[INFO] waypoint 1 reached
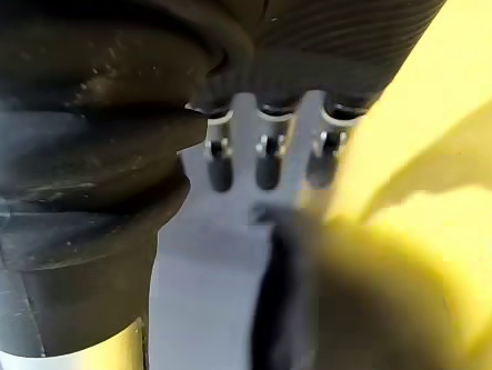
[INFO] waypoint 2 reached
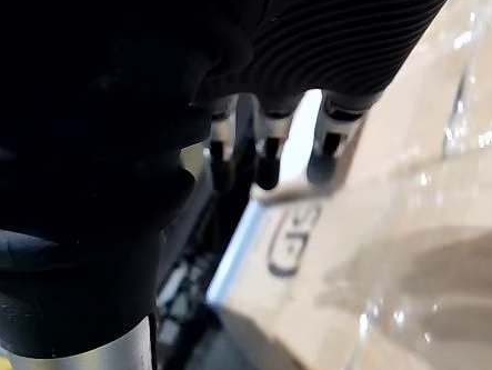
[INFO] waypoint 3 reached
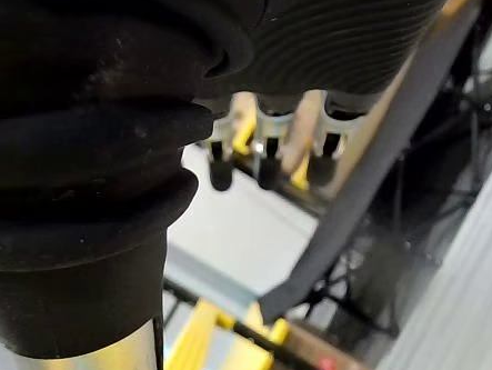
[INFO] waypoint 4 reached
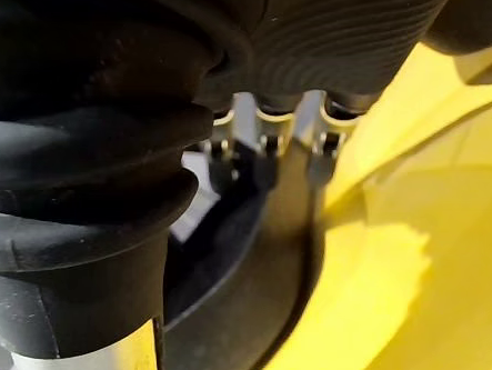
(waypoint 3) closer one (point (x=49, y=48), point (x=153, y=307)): point (x=49, y=48)
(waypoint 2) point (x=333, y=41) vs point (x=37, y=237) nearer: point (x=37, y=237)
